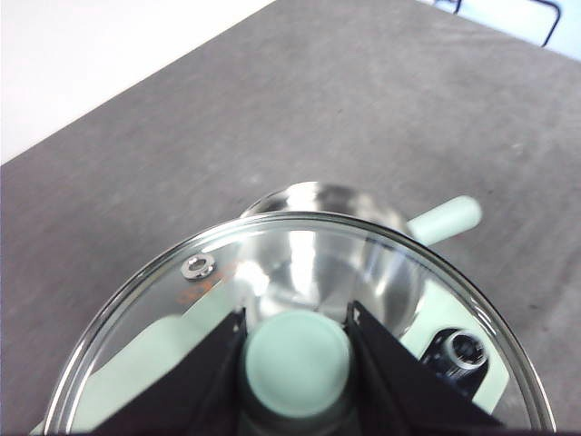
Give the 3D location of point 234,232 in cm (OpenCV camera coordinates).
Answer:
(-2.6, 0.6, 17.0)

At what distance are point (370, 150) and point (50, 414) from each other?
513 mm

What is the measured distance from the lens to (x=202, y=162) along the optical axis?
22.21 inches

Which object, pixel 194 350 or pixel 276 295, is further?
pixel 276 295

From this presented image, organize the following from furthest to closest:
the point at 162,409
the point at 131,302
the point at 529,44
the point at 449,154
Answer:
the point at 529,44 → the point at 449,154 → the point at 131,302 → the point at 162,409

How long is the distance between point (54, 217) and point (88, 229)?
0.161 ft

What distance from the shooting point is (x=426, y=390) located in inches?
3.01

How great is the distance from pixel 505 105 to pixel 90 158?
61.2 cm

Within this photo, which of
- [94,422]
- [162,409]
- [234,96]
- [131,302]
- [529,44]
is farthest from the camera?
[529,44]

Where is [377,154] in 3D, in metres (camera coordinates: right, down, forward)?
(0.111, -0.089, 0.576)

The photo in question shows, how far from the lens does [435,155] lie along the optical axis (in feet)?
1.889

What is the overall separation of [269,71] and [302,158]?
0.201 metres

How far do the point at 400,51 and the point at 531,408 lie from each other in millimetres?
691

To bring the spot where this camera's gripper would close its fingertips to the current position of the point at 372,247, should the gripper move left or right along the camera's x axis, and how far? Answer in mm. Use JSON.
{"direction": "right", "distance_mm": 29}

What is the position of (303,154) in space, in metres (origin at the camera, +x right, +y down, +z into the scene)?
(0.009, -0.089, 0.575)

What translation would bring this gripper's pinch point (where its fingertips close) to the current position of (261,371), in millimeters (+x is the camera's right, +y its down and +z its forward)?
(-9, 6, -27)

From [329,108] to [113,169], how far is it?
12.67 inches

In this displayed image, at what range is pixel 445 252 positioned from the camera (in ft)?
1.596

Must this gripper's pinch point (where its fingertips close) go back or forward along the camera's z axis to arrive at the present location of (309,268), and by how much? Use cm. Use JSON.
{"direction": "forward", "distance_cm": 4.0}

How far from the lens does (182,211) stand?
1.692 ft

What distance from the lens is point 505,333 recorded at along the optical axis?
0.469 feet

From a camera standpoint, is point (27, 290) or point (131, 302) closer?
point (131, 302)

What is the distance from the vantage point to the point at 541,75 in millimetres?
679

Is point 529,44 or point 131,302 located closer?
point 131,302

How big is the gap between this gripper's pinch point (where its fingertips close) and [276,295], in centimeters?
3.7

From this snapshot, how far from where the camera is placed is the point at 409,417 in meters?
0.070

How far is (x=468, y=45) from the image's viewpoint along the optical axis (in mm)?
727
